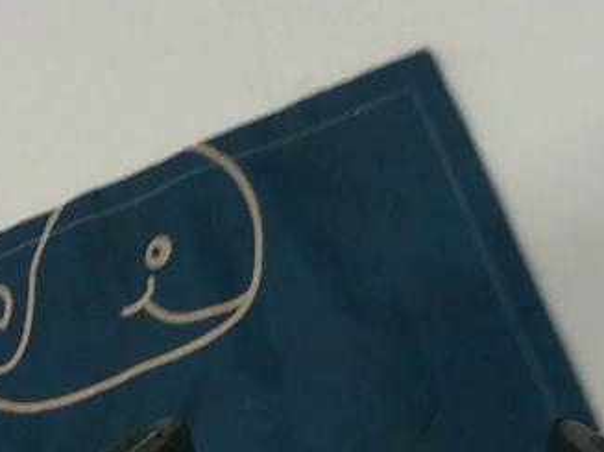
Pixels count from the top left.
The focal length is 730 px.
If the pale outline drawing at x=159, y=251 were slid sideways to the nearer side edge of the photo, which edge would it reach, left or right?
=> Left.
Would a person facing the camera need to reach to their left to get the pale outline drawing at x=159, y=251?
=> No.
